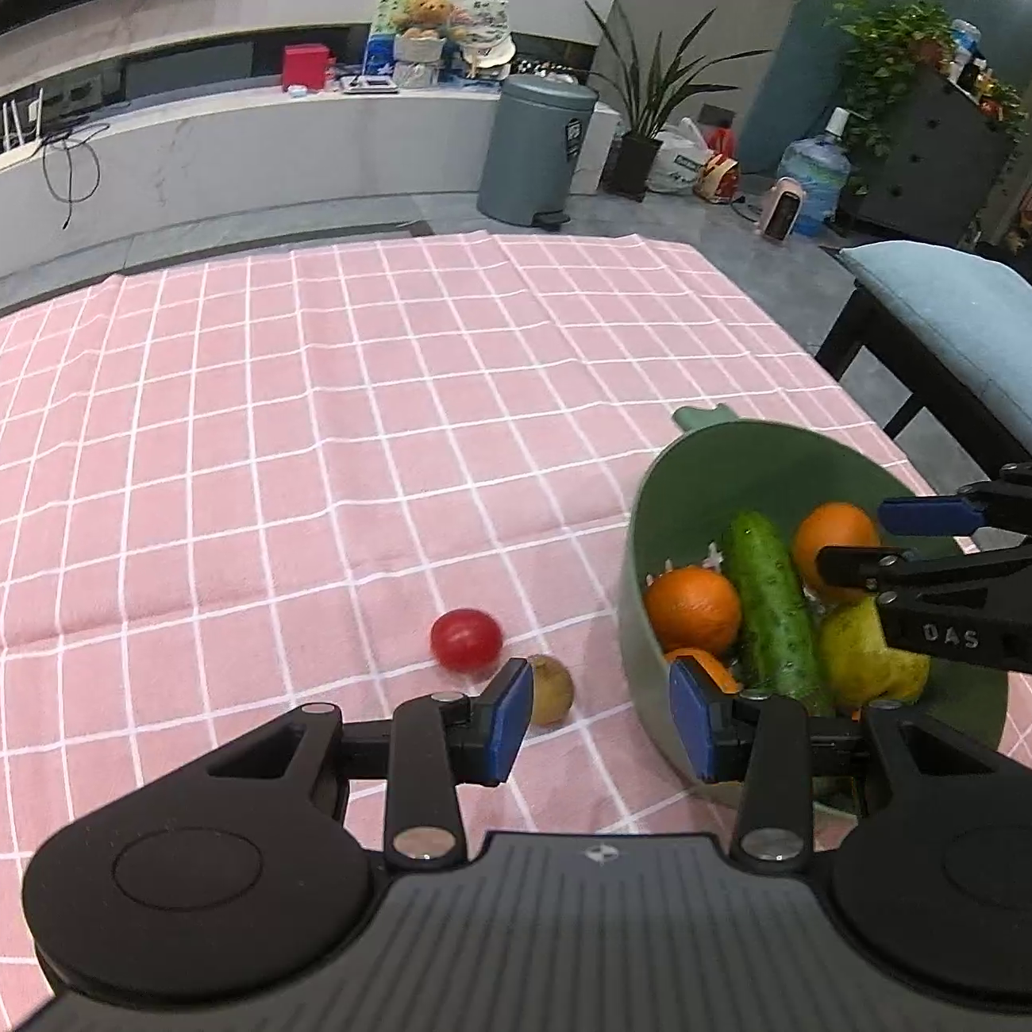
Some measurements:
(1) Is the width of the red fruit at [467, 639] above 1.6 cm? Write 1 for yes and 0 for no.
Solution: 1
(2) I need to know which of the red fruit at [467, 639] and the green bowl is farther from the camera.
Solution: green bowl
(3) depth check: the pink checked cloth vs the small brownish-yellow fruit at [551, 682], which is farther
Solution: pink checked cloth
